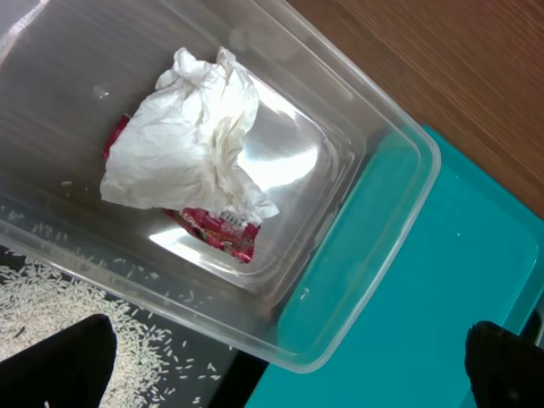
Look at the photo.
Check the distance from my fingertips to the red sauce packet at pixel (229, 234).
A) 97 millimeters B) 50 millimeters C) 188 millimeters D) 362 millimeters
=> C
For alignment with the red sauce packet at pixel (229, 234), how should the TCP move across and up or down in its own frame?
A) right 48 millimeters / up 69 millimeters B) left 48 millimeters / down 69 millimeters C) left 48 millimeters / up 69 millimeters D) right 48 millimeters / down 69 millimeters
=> B
